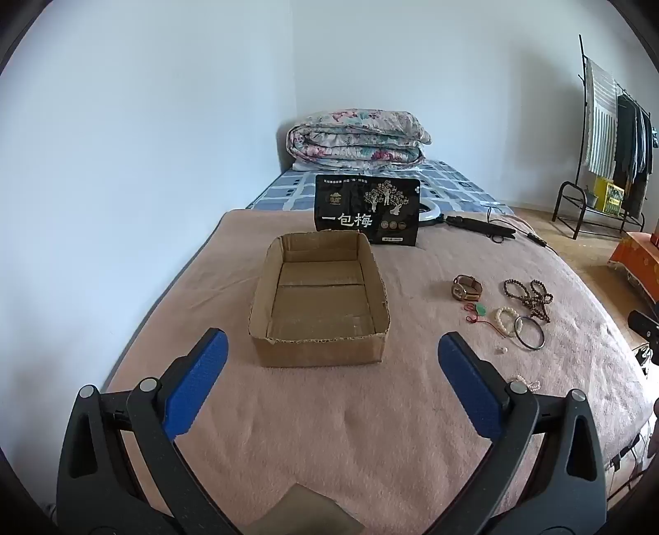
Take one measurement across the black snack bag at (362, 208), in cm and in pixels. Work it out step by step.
True size ≈ 23.2 cm
Edge pixels: (314, 206), (418, 212)
Apparent size = √((418 − 314)² + (212 − 206)²) = 104 px
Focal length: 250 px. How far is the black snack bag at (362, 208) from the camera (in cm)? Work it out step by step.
Distance from the camera = focal length × true size ÷ apparent size = 250 × 23.2 ÷ 104 = 55.8 cm
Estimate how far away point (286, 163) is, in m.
1.34
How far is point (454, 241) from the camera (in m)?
0.57
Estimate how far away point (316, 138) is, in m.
1.16
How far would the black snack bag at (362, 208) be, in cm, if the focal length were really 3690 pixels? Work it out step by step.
Distance from the camera = focal length × true size ÷ apparent size = 3690 × 23.2 ÷ 104 = 823.2 cm
